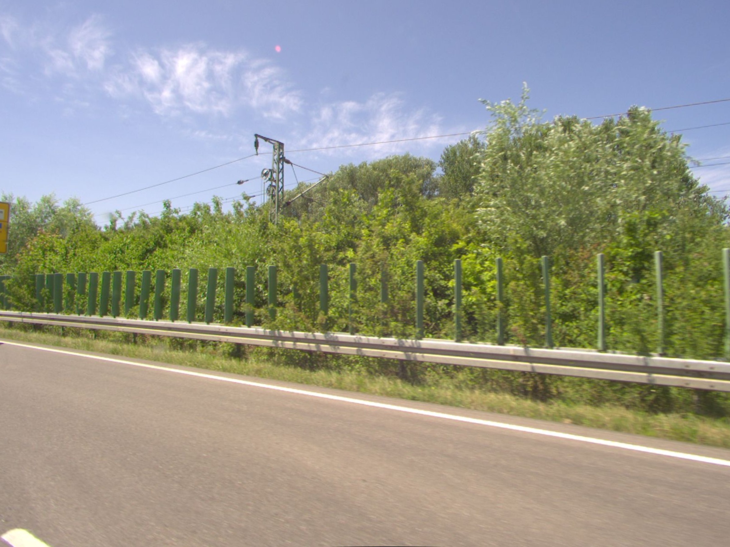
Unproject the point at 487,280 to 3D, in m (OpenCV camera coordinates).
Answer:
(2.62, 0.14, 9.44)

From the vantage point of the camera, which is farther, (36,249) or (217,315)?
(36,249)

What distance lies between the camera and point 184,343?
10.6m

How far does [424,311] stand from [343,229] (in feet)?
16.4

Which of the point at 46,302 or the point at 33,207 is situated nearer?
the point at 46,302

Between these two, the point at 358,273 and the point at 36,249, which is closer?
the point at 358,273

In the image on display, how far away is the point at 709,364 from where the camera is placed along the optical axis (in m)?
4.64

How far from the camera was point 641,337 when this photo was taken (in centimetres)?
503

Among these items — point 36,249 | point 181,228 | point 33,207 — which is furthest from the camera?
point 33,207

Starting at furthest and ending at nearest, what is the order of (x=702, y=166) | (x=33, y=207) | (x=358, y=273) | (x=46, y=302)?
(x=33, y=207)
(x=46, y=302)
(x=702, y=166)
(x=358, y=273)

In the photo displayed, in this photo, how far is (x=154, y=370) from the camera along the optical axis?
8.29 metres

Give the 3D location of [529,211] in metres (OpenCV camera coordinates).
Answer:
(3.49, -1.27, 9.34)

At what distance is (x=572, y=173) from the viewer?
8370 mm

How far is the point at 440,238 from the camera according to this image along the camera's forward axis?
1062cm

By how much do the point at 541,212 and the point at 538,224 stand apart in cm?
45

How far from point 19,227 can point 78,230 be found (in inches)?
185

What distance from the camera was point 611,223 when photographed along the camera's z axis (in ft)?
30.0

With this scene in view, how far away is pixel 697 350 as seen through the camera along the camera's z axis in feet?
15.9

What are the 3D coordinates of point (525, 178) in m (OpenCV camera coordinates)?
(3.33, -1.90, 9.14)

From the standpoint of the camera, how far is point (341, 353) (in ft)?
24.7

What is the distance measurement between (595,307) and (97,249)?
1965cm

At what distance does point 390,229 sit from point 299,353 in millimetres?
3817

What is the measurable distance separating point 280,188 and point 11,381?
16.1m
